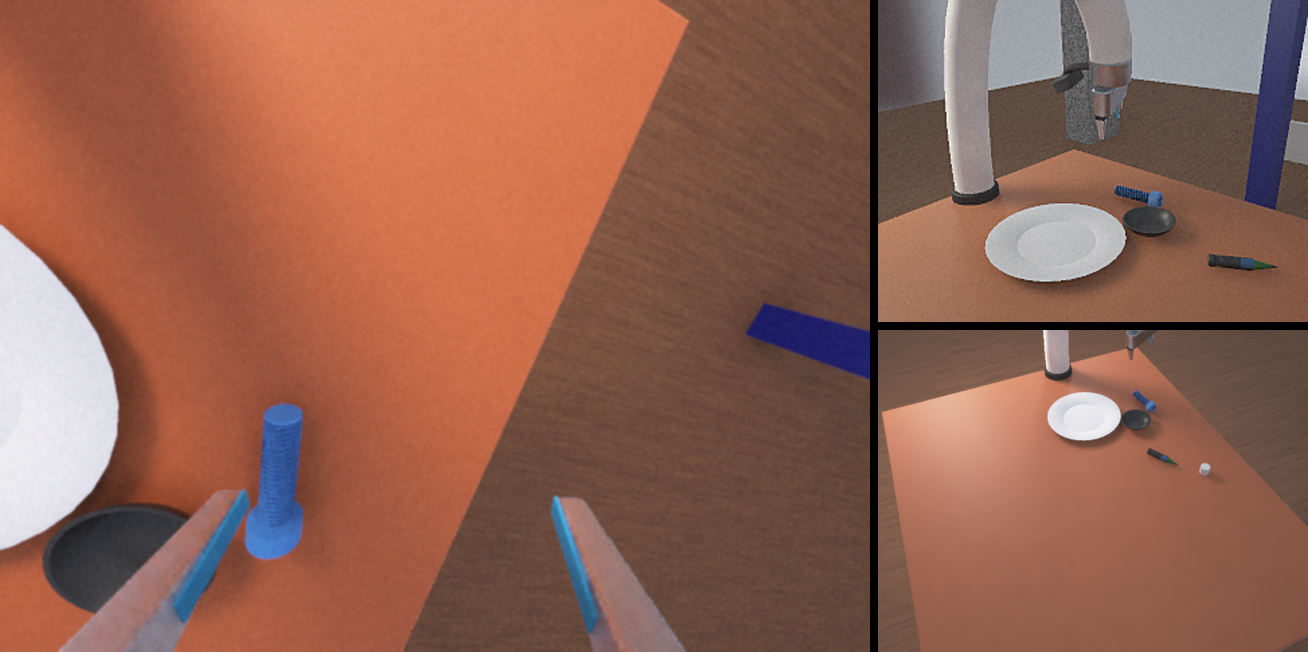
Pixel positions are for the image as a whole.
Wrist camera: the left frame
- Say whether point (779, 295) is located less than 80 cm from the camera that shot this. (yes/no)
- no
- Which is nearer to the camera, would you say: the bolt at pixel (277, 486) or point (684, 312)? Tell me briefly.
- the bolt at pixel (277, 486)
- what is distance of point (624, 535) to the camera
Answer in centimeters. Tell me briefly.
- Roughly 147.9 cm from the viewpoint.
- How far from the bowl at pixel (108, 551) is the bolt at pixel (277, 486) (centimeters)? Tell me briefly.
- Somewhere around 11.8 cm.
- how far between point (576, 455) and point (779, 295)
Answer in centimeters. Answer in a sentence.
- I'd say 86.0 cm.
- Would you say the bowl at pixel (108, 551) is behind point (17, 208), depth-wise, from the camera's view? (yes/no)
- yes
